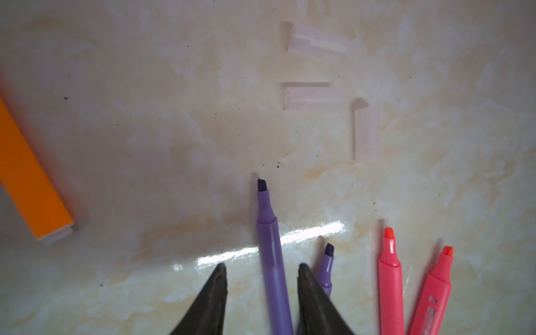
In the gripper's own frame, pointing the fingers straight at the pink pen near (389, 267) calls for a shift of 9.6 cm to the right and 3.9 cm down.
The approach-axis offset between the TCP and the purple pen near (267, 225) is 3.2 cm.
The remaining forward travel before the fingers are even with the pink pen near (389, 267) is 3.2 cm.
